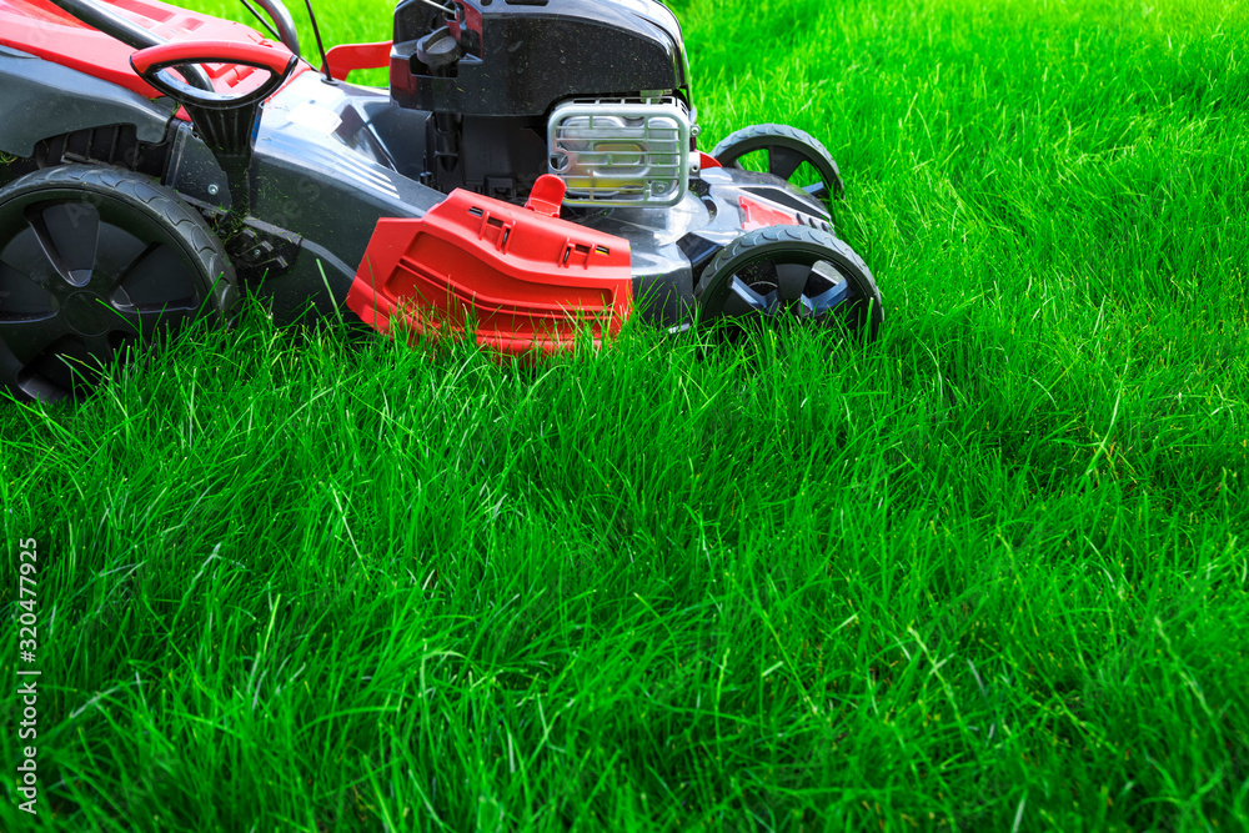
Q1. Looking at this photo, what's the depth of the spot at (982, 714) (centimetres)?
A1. Somewhere near 98.4 cm.

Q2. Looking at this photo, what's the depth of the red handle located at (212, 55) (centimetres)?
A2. Somewhere near 123.5 cm.

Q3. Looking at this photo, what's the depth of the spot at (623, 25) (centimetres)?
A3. Somewhere near 134.9 cm.

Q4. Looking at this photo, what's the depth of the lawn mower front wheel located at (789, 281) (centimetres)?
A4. Somewhere near 138.1 cm.

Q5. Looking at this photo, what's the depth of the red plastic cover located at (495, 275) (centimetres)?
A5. Somewhere near 130.3 cm.

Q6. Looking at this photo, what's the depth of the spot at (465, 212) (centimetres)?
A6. Somewhere near 130.5 cm.

